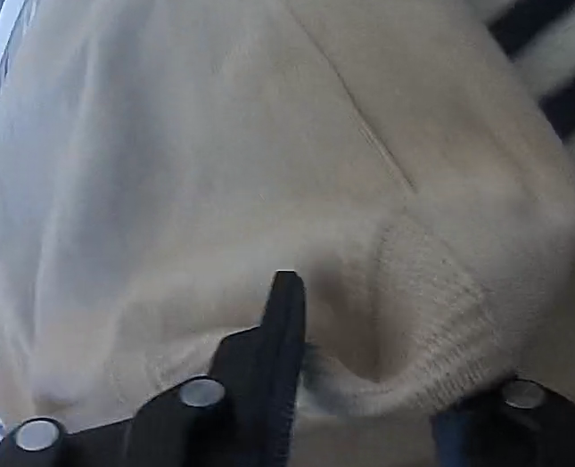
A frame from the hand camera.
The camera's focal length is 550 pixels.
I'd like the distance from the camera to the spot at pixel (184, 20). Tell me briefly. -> About 0.163 metres.
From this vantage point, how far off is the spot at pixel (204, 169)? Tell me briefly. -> 0.155 metres, roughly.
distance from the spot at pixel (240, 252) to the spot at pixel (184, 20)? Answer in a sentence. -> I get 0.077 metres.
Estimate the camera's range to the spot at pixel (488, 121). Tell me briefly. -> 0.102 metres from the camera.
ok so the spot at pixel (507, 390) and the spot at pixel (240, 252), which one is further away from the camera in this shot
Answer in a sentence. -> It's the spot at pixel (240, 252).
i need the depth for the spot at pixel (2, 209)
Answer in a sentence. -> It's 0.274 metres away.
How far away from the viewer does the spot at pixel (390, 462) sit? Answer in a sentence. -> The spot at pixel (390, 462) sits about 0.129 metres away.
